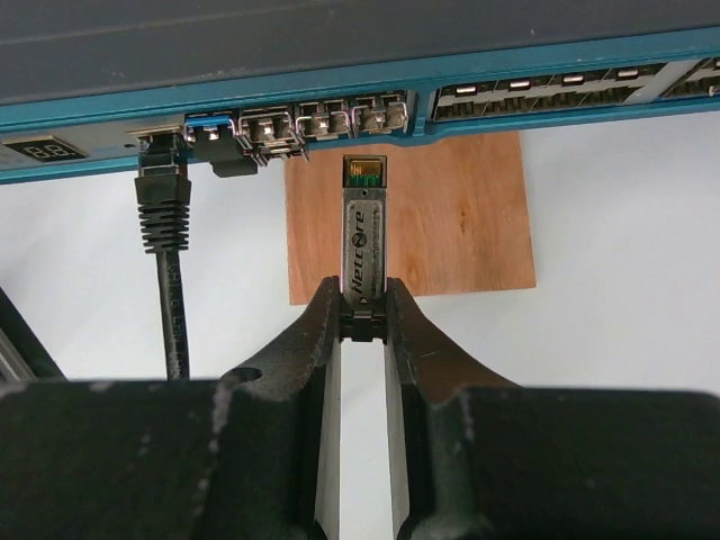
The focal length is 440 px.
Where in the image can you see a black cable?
(163, 214)

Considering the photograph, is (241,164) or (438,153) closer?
(241,164)

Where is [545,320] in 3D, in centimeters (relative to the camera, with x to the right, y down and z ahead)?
(16.6, 4.4, 40.4)

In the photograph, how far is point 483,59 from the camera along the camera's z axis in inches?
3.84

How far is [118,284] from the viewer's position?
0.457m

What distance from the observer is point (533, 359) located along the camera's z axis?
0.401 m

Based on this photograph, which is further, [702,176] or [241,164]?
[702,176]

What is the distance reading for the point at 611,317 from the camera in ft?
1.299

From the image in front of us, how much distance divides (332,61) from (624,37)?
65 millimetres

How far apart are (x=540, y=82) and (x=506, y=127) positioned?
0.072ft

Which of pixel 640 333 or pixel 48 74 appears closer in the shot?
pixel 48 74

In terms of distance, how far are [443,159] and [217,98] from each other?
1.177 feet

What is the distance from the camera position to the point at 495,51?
9.7cm

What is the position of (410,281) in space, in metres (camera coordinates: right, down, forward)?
(0.043, 0.009, 0.421)

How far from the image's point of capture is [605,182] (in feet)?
1.348

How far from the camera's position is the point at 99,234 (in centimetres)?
46.7

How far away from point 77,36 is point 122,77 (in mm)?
15

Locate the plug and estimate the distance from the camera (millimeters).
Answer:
[365,236], 140 millimeters

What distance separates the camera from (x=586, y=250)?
0.406m
